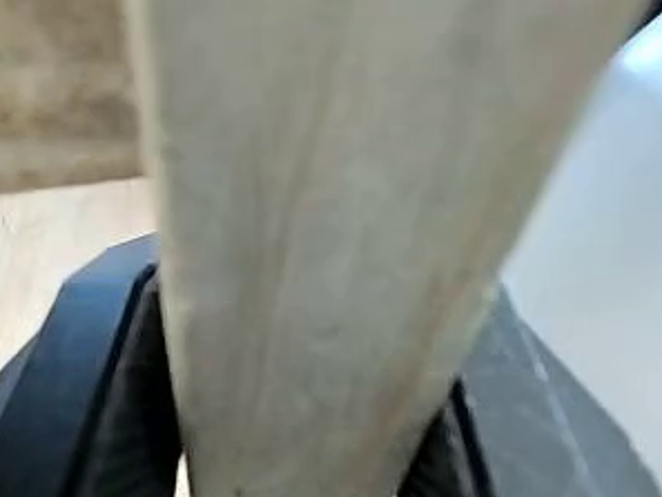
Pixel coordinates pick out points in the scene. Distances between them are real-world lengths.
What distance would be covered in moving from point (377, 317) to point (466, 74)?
2.2cm

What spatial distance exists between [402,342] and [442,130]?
20 mm

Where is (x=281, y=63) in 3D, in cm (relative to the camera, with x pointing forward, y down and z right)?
(4.1, -1.1, -0.3)

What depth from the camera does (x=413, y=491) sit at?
0.069 m

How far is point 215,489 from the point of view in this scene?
0.073m

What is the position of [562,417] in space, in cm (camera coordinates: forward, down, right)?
(6.1, 1.5, 2.0)

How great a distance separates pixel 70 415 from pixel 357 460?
28 mm

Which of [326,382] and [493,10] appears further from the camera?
[326,382]

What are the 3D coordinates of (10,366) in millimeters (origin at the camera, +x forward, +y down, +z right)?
(62, 11, -30)

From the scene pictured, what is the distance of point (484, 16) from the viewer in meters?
0.039

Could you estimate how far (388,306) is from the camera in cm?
5.4

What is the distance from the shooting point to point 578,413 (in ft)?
0.201

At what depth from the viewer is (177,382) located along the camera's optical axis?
63mm

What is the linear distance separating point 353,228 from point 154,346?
28 mm

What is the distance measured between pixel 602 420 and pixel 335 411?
24 mm

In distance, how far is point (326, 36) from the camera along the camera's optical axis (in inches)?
1.57

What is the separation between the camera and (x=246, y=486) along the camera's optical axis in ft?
0.239

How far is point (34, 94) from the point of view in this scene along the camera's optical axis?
0.053 metres

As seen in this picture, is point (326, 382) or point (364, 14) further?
point (326, 382)

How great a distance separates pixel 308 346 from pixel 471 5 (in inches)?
1.20
